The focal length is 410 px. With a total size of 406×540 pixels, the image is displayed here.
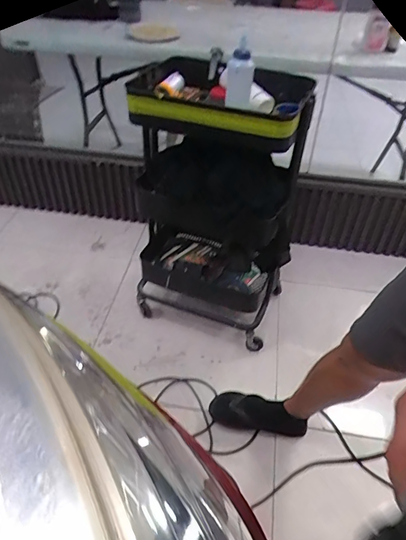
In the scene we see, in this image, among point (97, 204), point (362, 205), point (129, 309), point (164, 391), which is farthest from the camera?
point (97, 204)

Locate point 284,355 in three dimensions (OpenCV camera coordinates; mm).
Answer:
(268, 282, 1371)

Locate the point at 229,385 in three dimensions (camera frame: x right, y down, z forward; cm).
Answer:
(8.4, 36.4, 130.4)

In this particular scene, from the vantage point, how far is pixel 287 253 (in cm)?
118.7

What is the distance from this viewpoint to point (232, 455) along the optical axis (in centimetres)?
113.0

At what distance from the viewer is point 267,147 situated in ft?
3.880

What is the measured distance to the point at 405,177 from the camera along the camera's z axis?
1.796 meters

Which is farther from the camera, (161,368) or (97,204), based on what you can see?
(97,204)

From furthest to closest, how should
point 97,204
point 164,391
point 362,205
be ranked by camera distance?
point 97,204 > point 362,205 > point 164,391

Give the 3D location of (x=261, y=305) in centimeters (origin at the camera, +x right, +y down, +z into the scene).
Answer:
(19.0, 11.4, 134.0)

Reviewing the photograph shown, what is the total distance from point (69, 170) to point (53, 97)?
0.352 meters

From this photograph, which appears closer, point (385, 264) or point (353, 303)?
point (353, 303)

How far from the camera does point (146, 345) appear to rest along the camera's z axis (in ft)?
4.550

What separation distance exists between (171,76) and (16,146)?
107.9 centimetres

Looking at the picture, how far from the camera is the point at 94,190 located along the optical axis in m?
1.783

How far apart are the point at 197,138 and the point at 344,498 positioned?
3.316 ft

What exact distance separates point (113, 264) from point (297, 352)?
2.585ft

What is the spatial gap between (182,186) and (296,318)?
62.8cm

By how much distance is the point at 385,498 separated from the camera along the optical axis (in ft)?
3.284

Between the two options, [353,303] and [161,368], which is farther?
[353,303]

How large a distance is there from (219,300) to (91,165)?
81.5 centimetres

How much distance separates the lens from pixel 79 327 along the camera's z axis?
1.436 m

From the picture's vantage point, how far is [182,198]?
1233 mm
